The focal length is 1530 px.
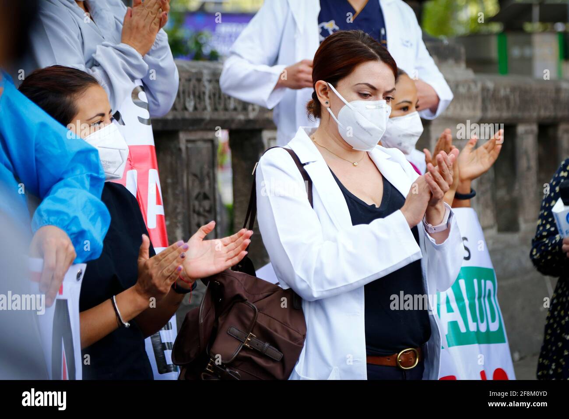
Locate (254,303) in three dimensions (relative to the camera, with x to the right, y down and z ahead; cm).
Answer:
(-10, 32, 520)

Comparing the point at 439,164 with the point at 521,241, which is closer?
the point at 439,164

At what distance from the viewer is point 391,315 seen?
5.40 m

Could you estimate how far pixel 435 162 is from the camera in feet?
24.1

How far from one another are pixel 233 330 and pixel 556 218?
1.76m

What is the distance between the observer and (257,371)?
5098mm

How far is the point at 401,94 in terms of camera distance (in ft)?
24.4

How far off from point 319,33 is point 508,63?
1839 cm

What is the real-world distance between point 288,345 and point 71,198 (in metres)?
1.01

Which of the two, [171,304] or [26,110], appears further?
[171,304]

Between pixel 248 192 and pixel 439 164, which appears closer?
pixel 439 164

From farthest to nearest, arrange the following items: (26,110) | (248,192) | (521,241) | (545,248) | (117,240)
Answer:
(521,241), (248,192), (545,248), (117,240), (26,110)

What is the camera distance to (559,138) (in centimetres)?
1309

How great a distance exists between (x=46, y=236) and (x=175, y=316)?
2.87m

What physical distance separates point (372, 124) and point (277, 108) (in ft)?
7.38

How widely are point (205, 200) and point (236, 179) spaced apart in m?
0.74

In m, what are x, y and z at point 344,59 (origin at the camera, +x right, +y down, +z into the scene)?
(0.23, -0.56, 5.75)

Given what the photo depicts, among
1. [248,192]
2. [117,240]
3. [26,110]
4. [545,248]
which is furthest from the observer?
[248,192]

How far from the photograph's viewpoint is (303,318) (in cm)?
531

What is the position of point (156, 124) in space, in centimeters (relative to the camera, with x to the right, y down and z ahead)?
(-68, -45, 811)

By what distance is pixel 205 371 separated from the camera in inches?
202

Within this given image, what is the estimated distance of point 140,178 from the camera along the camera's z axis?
6.48 meters

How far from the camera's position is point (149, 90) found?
700 cm
